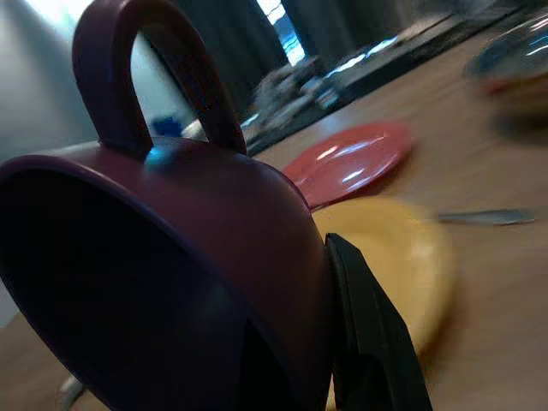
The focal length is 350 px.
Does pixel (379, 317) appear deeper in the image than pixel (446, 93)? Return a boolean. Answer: False
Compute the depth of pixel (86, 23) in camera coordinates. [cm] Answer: 6.4 cm
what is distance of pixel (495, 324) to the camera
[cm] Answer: 19.1 cm
